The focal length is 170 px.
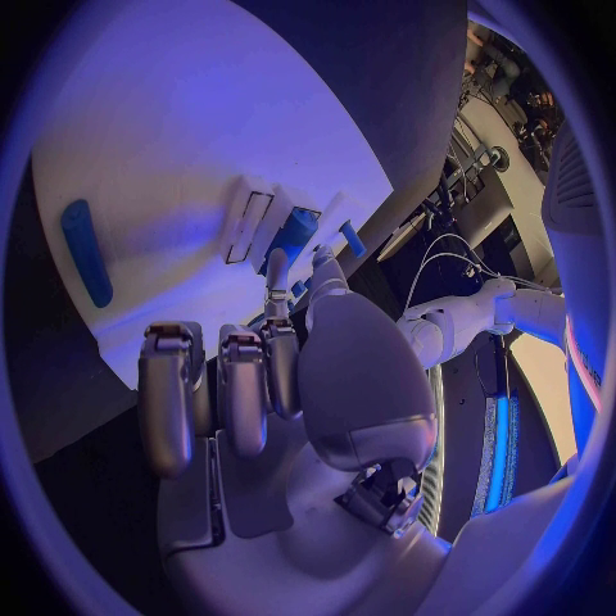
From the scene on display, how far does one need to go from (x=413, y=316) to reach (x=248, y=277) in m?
0.30

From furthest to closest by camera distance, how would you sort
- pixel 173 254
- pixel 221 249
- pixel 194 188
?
pixel 221 249 > pixel 173 254 > pixel 194 188

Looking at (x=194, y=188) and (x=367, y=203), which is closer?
(x=194, y=188)

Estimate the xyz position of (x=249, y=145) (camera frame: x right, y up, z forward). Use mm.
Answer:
(-29, 71, 76)

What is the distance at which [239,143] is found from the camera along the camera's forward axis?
7.1cm

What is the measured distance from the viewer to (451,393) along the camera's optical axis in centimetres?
173.0

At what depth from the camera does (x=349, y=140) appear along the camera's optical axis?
0.375 feet

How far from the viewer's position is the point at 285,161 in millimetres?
100

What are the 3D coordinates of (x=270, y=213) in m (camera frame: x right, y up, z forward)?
(-0.023, 0.052, 0.113)

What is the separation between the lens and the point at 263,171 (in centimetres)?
9.6

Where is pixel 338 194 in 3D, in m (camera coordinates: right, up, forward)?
(0.038, 0.097, 0.170)

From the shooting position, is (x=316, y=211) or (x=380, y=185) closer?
(x=316, y=211)

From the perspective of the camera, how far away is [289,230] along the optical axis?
4.91 inches

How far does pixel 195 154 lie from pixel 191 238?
0.158 ft

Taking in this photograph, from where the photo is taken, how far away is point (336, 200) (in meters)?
0.18

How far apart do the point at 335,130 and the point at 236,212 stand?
0.280 ft

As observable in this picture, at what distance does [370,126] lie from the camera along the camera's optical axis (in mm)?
113

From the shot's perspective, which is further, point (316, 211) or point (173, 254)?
point (316, 211)

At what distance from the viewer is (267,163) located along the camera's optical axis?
0.305ft

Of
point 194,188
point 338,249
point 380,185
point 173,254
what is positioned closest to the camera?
point 194,188

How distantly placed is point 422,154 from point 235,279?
13.44 inches

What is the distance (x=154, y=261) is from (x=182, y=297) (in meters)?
0.05

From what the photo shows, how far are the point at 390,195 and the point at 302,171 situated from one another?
255 mm
